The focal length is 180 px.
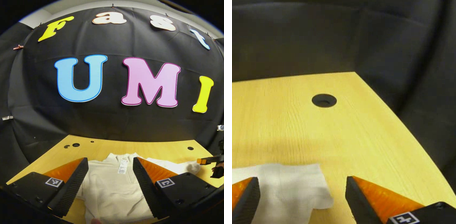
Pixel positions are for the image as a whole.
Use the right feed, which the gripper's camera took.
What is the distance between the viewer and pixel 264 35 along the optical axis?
31.4 cm

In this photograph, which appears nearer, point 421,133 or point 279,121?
point 279,121

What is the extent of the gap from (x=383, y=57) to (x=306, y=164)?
1.307ft

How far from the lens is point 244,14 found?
254 mm

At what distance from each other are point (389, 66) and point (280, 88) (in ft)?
1.067

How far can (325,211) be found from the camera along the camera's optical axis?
16.7 cm

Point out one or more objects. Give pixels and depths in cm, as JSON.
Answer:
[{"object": "worktop", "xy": [277, 122], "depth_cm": 28.0}]

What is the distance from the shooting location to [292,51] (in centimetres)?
37.6

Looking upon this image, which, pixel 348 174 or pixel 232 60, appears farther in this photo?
pixel 232 60

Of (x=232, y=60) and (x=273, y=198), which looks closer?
(x=273, y=198)

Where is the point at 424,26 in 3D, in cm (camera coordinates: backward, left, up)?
(-42.8, -26.8, 28.2)

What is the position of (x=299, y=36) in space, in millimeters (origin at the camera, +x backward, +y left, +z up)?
(-351, 93, 196)

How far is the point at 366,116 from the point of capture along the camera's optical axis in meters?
0.324

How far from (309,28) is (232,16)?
17.4 cm

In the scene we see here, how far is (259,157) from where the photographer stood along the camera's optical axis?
0.214 m

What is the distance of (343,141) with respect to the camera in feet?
0.864

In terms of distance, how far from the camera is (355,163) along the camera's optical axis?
232 millimetres

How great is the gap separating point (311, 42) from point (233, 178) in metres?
0.357
